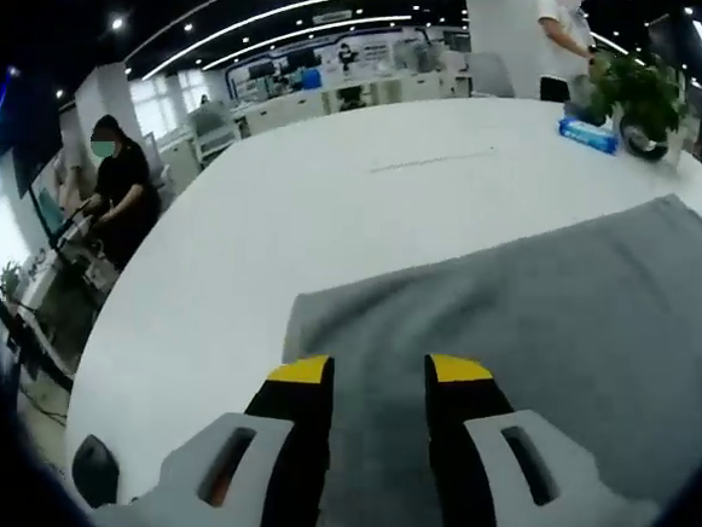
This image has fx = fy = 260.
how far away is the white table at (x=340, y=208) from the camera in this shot 34 centimeters
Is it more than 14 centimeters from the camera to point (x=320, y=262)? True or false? true
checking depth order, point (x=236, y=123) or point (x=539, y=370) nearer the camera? point (x=539, y=370)
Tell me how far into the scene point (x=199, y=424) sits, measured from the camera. 14 centimeters
